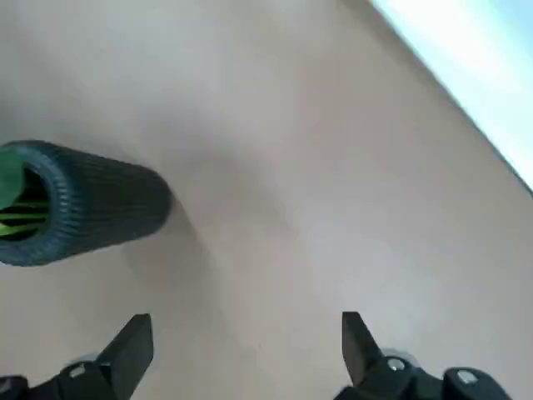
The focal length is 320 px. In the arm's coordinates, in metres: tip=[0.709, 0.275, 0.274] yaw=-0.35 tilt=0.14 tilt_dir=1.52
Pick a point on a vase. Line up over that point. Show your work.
Vase: pixel (92, 204)
Where the gripper would land: (270, 247)
Gap right in the picture ≈ -0.140 m
Gap up in the picture ≈ 0.055 m
Picture right, in the arm's axes = (cos(yaw), sin(yaw)) = (cos(-0.35), sin(-0.35)) = (0.939, -0.343)
Picture up, in the arm's axes = (-sin(yaw), cos(yaw)) = (0.343, 0.939)
Move = gap right × picture right + gap up × picture up = -0.140 × (0.939, -0.343) + 0.055 × (0.343, 0.939) = (-0.113, 0.100) m
Goal = tip + move = (0.709, 0.275) + (-0.113, 0.100) = (0.596, 0.375) m
Length of the move = √((-0.113)² + 0.100²) = 0.151 m
Lined up already (within 0.02 m)? 0.151 ≥ 0.02, so no
